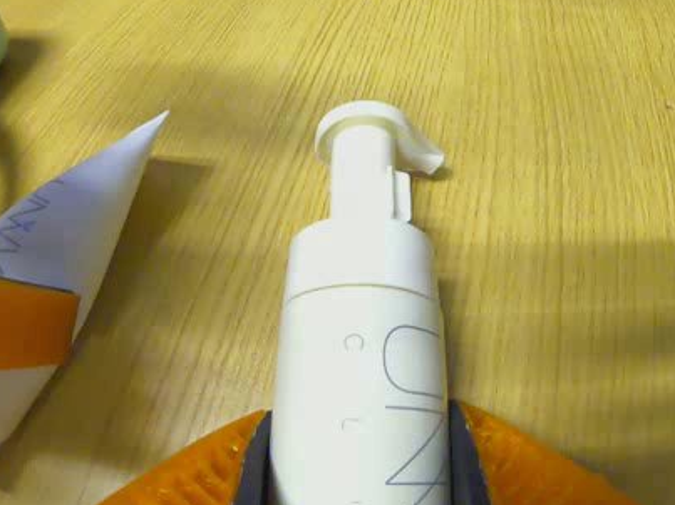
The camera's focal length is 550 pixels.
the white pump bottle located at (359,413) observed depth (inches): 5
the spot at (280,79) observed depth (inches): 10
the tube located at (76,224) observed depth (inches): 7
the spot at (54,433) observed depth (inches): 6
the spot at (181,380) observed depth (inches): 7
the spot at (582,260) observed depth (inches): 7
